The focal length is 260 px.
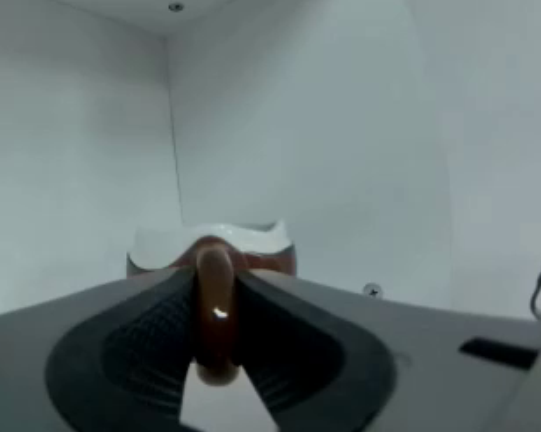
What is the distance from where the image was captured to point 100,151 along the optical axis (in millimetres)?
196

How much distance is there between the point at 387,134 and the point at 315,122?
0.054 meters

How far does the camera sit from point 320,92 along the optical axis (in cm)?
18.9

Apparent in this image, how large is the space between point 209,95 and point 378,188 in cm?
17.3

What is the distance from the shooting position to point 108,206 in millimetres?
209

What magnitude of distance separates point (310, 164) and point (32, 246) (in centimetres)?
22.4

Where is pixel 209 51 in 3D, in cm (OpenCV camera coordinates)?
(-5.6, -16.1, 22.2)

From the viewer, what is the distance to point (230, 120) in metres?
0.230

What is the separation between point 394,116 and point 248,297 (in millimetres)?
149

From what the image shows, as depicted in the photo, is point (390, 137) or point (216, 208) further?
point (216, 208)

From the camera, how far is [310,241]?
8.80 inches

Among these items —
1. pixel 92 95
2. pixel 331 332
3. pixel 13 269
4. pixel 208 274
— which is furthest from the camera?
pixel 92 95

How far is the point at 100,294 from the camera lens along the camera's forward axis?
80mm

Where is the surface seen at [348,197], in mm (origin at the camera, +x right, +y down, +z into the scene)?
(58, -12, 200)

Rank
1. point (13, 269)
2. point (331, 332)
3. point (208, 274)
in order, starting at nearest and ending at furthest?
1. point (331, 332)
2. point (208, 274)
3. point (13, 269)

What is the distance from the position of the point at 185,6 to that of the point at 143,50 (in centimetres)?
6.9

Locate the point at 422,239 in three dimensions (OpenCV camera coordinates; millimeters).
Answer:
(105, 20, 184)

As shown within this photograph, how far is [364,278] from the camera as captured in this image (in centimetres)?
21.0

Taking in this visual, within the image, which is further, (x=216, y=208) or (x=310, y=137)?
(x=216, y=208)

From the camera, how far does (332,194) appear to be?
205mm

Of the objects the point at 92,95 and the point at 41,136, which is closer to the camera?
the point at 41,136

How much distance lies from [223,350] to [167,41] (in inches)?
11.69

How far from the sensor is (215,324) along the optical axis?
10.7 centimetres
